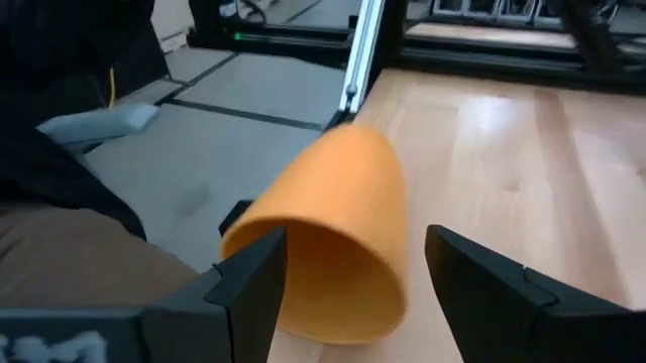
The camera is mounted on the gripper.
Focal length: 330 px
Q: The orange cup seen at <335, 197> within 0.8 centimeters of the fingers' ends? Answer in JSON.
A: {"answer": false}
